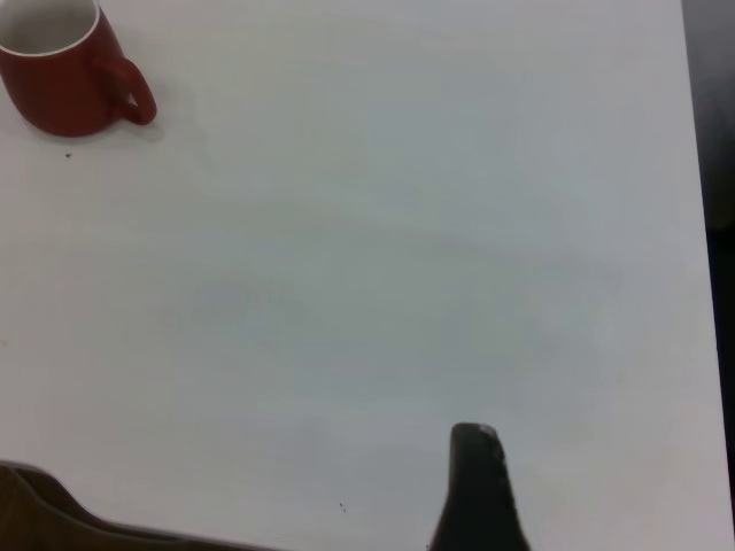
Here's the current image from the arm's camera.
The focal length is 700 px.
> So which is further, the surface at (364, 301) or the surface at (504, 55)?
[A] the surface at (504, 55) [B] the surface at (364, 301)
[A] the surface at (504, 55)
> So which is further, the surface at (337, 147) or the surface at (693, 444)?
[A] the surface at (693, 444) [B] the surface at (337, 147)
[B] the surface at (337, 147)
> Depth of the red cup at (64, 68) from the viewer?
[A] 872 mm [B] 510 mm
[B] 510 mm
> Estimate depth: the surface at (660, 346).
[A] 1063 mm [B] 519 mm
[B] 519 mm
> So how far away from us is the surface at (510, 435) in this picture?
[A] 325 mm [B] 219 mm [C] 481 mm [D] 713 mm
[C] 481 mm
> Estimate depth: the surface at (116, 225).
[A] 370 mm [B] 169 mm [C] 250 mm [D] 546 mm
[D] 546 mm
